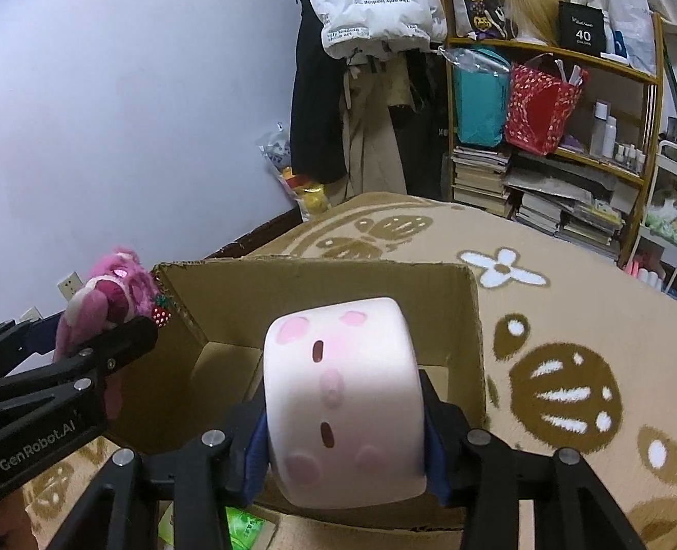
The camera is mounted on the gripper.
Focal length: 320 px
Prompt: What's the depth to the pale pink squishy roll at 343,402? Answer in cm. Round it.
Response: 8 cm

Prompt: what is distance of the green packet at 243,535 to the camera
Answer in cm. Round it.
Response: 14 cm

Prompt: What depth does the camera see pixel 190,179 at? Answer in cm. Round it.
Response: 99 cm

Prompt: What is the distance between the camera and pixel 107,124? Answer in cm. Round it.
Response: 70 cm

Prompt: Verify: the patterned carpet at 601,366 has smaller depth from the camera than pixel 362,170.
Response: yes

